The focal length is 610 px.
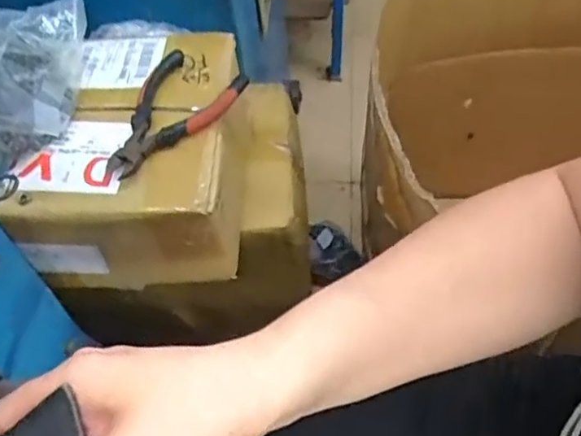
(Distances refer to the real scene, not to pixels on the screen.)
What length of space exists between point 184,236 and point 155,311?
0.277 m

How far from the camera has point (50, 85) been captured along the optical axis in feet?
1.756

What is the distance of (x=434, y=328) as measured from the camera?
298 mm

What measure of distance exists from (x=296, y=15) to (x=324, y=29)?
7.7cm

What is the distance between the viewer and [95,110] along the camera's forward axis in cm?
56.4

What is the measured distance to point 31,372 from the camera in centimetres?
52.0

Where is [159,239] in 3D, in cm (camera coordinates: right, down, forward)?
(-11.3, 1.8, 53.2)

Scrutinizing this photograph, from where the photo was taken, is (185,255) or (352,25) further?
(352,25)

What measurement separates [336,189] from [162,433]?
3.641ft

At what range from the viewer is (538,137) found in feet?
3.813

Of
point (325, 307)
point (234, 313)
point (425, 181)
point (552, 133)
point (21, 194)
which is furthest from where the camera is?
point (425, 181)

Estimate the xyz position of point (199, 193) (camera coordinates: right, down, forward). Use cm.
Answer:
(-7.6, -2.1, 51.1)

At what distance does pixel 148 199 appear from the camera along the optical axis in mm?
514

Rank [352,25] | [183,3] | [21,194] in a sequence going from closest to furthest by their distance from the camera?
[21,194]
[183,3]
[352,25]

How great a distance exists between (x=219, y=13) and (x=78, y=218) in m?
0.326

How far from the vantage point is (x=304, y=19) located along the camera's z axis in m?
1.399

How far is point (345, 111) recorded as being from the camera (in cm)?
157.7

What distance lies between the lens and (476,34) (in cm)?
107.5

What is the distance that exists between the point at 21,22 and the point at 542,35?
93.3cm

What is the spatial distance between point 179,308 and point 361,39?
1.005 meters

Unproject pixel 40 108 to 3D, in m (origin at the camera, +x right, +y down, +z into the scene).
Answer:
(-0.214, -0.094, 0.517)

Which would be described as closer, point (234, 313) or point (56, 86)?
point (56, 86)

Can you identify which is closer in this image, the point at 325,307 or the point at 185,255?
the point at 325,307
